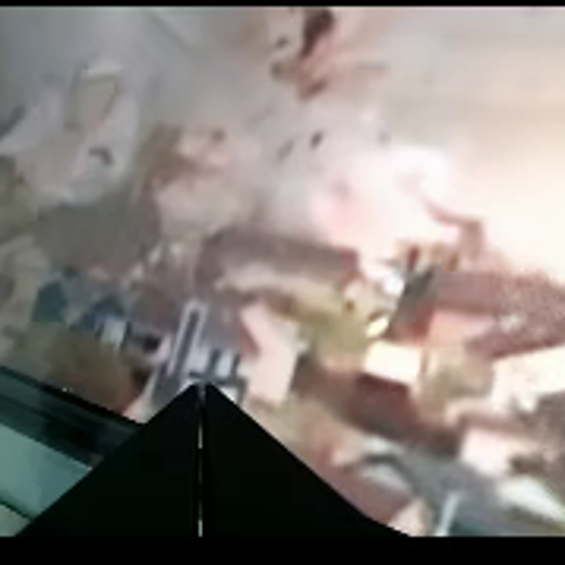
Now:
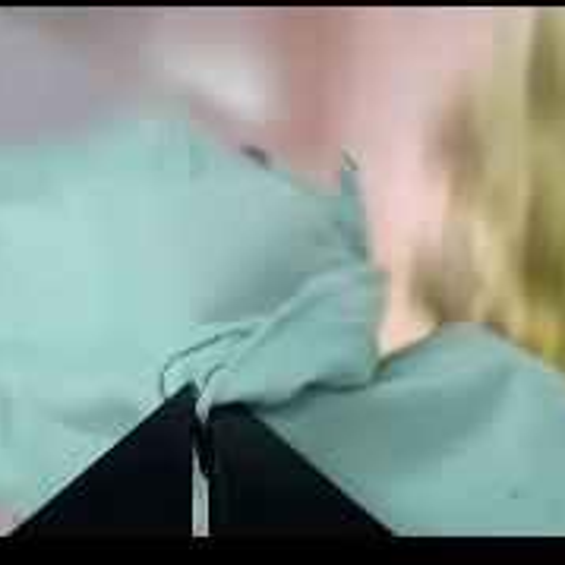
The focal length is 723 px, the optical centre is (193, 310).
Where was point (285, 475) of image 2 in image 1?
on the gripper
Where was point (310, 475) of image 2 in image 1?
on the gripper
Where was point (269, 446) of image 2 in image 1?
on the gripper
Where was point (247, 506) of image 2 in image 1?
on the gripper
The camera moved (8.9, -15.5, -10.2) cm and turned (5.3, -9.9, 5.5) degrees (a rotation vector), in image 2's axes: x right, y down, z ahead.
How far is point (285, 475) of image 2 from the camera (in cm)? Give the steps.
In image 1: it moves with the camera, so can't triangulate
Depth ≈ 14.2 cm
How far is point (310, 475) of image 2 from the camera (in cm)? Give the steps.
In image 1: it moves with the camera, so can't triangulate
Depth ≈ 14.2 cm
